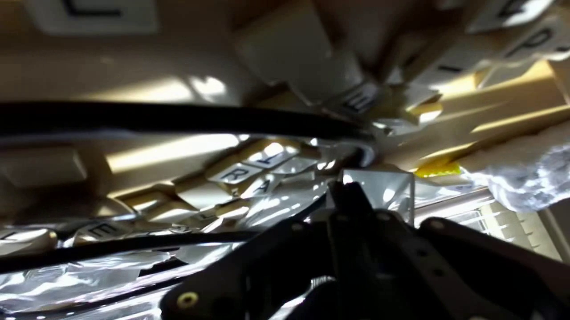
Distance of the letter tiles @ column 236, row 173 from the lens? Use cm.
Depth: 13.9 centimetres.

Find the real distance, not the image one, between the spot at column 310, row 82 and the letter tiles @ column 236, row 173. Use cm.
Approximately 6.3 centimetres.

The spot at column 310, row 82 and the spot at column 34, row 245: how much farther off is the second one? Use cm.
Approximately 5.6 centimetres.

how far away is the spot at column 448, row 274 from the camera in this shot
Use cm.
Around 8.8 centimetres.

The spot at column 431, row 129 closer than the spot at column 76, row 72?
No.

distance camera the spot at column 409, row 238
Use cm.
Somewhere near 10.5 centimetres.

